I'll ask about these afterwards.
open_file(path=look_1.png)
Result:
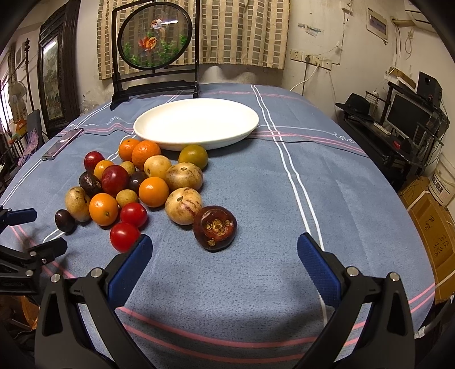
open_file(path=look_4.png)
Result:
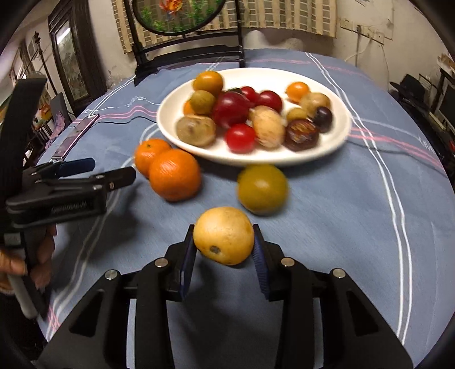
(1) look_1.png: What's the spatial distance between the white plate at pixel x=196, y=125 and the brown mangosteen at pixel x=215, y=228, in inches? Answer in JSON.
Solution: {"estimate_in": 10.6}
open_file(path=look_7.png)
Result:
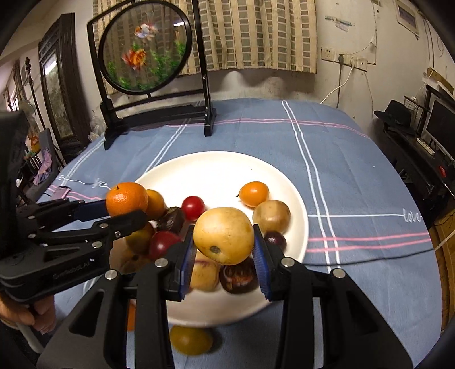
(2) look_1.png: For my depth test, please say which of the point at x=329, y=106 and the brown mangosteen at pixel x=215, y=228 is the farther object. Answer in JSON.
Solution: {"estimate": "point at x=329, y=106"}
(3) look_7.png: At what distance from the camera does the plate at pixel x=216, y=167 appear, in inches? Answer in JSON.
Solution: {"estimate_in": 11.2}
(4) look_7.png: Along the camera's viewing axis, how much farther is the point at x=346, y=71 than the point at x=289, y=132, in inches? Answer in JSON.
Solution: {"estimate_in": 13.2}
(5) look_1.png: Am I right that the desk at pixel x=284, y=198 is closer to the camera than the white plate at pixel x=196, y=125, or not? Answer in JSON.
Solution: {"estimate": true}
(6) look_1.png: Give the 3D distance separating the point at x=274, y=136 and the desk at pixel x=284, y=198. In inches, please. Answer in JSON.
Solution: {"estimate_in": 6.6}
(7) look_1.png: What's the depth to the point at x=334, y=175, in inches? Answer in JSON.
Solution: {"estimate_in": 9.5}
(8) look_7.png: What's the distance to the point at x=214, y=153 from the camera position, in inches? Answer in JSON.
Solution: {"estimate_in": 11.4}
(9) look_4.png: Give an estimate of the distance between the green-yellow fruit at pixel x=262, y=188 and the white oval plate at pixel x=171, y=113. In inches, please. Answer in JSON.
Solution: {"estimate_in": 6.7}
